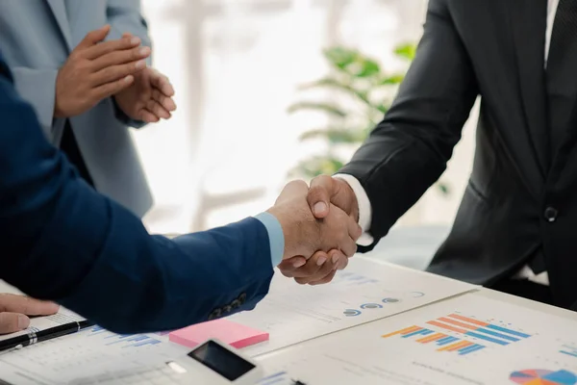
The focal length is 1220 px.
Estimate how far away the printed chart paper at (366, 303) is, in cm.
170.9
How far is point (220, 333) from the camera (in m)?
1.568
